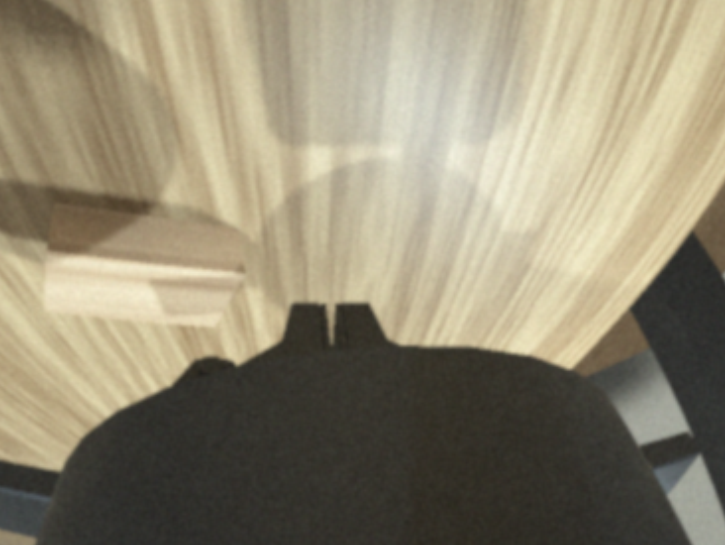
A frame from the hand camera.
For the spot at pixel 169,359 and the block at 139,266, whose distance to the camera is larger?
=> I think the spot at pixel 169,359.
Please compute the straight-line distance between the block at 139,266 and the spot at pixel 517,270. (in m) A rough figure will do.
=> That's roughly 0.18 m.
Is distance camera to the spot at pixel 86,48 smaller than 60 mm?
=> no
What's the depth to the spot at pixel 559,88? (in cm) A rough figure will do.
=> The camera is 15 cm from the spot at pixel 559,88.
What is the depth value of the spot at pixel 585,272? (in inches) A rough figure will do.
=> 11 in or so.
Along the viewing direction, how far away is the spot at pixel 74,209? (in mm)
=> The depth is 129 mm.
